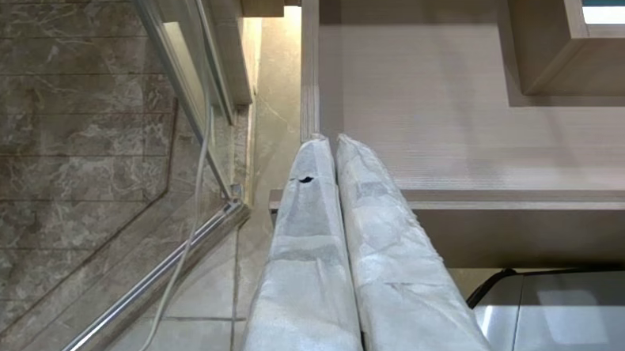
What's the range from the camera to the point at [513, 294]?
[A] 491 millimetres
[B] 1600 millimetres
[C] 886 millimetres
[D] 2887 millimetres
A
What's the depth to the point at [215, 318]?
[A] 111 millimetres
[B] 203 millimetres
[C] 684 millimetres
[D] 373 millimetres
C
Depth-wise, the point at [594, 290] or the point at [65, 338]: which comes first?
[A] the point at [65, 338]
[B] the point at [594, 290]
B
